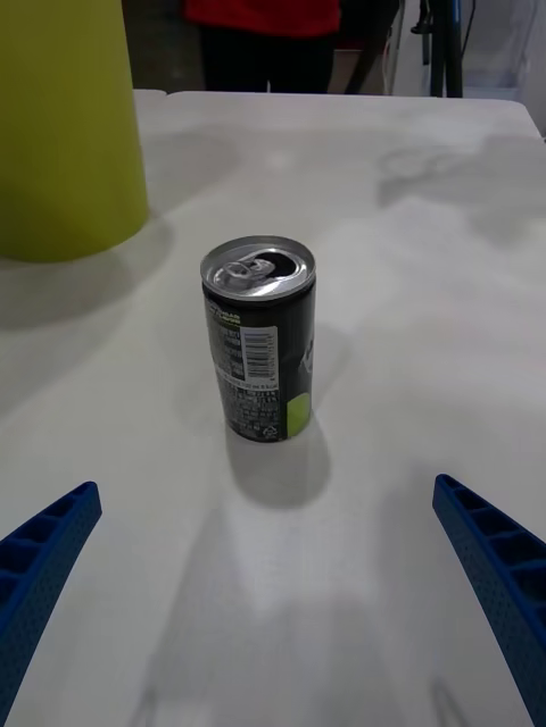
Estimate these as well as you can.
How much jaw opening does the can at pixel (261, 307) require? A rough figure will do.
50 mm
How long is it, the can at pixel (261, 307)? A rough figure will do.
110 mm
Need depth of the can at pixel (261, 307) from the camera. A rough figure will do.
187 mm
